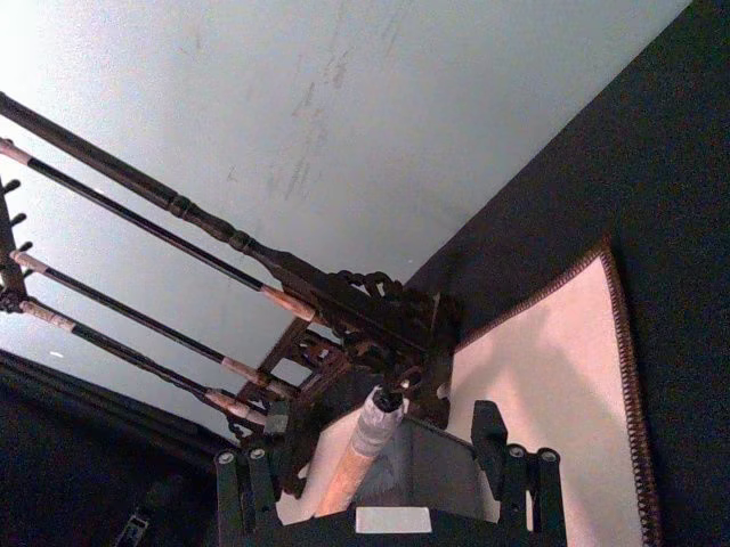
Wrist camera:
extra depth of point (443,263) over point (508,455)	29.3 centimetres
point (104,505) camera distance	94.7 centimetres
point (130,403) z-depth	105.2 centimetres
